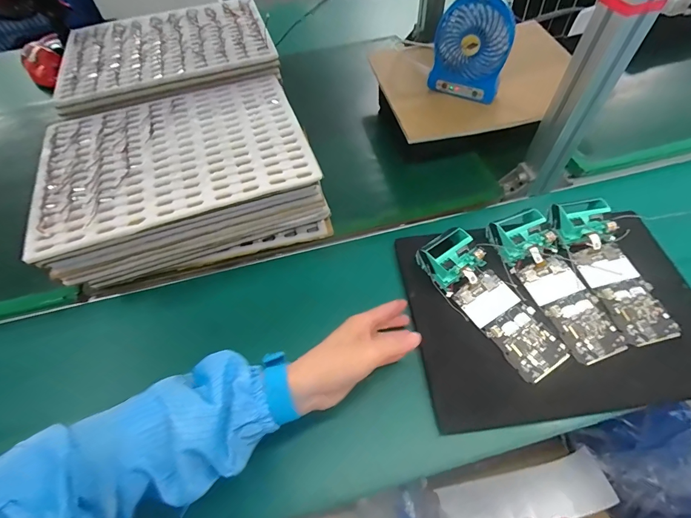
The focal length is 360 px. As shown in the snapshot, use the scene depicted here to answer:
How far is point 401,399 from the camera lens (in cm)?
40.0

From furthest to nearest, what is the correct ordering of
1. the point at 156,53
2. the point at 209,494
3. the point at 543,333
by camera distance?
1. the point at 156,53
2. the point at 543,333
3. the point at 209,494

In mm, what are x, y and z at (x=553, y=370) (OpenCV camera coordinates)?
(231, 123, 400)

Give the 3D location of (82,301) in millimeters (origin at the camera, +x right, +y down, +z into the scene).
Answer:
(-343, 55, 472)

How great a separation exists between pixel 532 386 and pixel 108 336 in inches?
19.82

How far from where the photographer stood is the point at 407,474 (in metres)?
0.38

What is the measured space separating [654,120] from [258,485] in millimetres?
794

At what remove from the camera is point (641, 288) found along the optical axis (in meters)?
0.44

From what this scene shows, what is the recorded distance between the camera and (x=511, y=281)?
45.8cm

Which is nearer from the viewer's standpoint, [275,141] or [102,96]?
[275,141]

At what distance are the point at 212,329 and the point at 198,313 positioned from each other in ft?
0.09

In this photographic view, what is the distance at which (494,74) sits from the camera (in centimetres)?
51.2

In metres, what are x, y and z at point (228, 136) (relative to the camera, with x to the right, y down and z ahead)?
(-0.148, -0.154, 0.455)

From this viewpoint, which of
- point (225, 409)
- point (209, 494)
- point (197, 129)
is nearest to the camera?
point (225, 409)

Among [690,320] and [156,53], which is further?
[156,53]

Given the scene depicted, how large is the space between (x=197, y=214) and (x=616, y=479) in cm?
78.9

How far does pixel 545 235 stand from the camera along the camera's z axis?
46.4 cm

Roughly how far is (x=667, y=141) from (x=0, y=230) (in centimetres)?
138.2

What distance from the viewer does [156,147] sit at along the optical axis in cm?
44.2

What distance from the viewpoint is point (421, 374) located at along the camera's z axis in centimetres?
41.0

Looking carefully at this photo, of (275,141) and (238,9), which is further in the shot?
(238,9)

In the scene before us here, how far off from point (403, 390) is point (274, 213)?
259mm

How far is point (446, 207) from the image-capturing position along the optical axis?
54.0 centimetres
